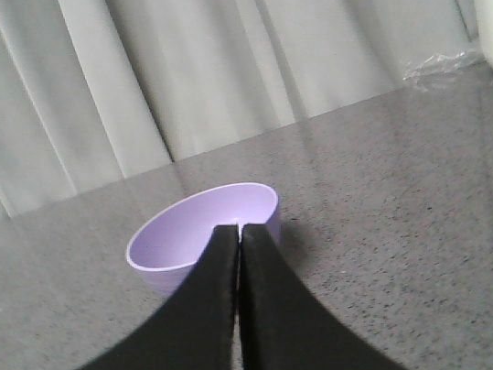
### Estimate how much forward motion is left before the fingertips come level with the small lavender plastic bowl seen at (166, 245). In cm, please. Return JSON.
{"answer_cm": 25.2}

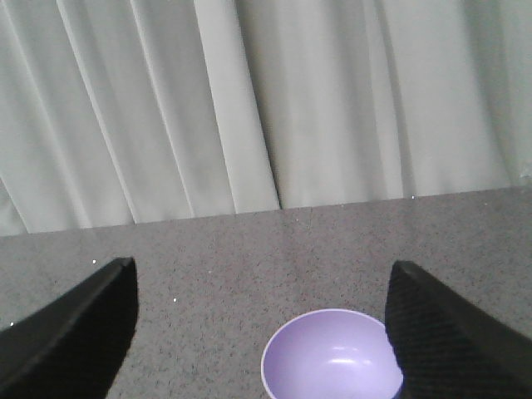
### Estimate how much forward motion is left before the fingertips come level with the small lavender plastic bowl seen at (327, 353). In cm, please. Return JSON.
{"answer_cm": 24.0}

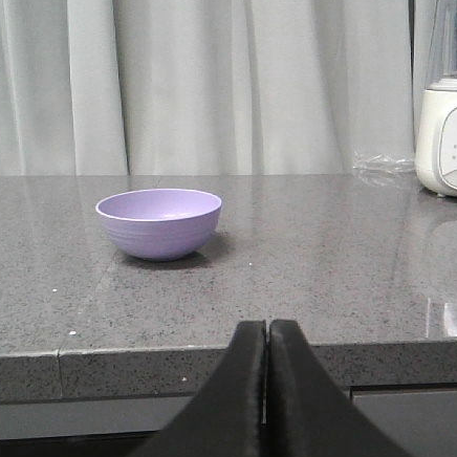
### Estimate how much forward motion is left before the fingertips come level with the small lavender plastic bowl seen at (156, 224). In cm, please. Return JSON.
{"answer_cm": 37.6}

